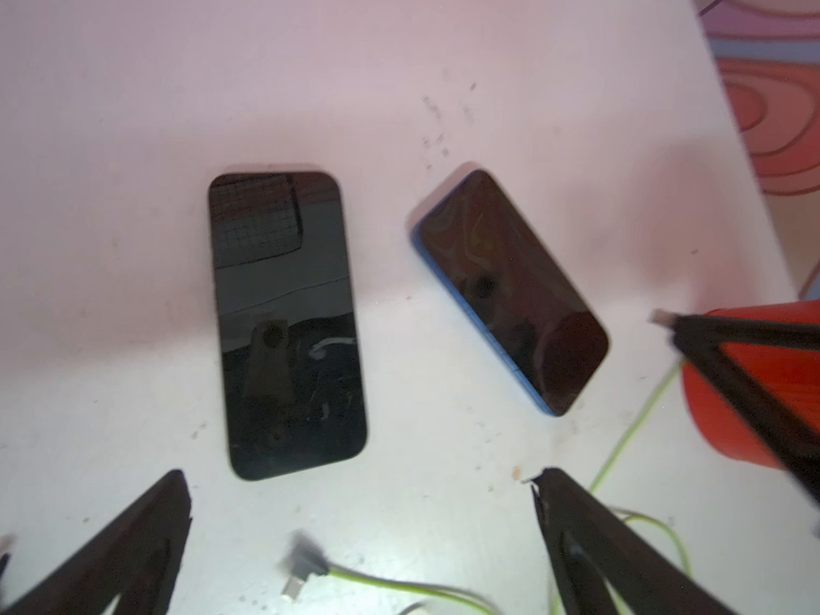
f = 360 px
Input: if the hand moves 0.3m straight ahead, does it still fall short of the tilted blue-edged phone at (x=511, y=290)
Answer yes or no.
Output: no
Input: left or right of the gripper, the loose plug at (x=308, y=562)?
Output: left
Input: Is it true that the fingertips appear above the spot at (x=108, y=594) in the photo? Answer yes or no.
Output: yes
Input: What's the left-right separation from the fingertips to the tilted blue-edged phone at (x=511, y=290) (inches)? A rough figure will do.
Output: 4 right
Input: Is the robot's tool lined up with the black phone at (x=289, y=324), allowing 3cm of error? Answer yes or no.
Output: no
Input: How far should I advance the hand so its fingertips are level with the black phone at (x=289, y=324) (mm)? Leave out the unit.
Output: 101
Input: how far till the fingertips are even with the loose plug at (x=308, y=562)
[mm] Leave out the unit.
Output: 41
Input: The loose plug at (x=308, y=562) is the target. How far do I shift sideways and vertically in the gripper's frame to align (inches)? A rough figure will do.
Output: 1 left, 4 down
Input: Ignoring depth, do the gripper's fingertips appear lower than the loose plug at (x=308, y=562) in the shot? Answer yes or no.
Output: no
